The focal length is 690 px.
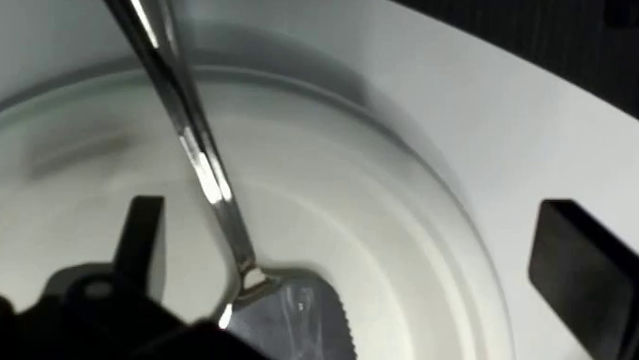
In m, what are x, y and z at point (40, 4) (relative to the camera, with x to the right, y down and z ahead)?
(-0.071, -0.045, 0.167)

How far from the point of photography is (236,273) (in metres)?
0.198

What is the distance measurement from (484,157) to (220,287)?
103 mm

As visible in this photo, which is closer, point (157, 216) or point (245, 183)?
point (157, 216)

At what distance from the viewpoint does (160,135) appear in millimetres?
178

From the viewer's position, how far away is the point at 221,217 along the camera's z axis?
192 mm

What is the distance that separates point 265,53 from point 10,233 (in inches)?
3.43

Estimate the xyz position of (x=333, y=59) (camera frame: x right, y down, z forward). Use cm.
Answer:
(0.4, -3.7, 21.1)

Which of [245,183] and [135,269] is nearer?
[135,269]

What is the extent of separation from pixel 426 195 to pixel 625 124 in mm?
86

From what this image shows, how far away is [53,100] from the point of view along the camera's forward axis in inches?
6.46

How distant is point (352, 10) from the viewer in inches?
8.33

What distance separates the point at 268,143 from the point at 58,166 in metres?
0.063

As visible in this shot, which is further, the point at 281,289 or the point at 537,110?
the point at 537,110

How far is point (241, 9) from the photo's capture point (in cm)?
19.4

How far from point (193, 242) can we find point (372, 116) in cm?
7.1

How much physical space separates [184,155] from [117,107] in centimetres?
2.2

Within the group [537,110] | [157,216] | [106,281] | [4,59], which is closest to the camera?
[106,281]

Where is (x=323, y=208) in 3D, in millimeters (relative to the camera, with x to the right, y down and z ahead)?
(1, 9, 216)

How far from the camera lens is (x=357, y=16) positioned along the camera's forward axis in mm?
212

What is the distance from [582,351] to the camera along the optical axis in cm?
27.3

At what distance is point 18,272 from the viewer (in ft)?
0.565

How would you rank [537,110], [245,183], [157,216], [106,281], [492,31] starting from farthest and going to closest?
[492,31] → [537,110] → [245,183] → [157,216] → [106,281]
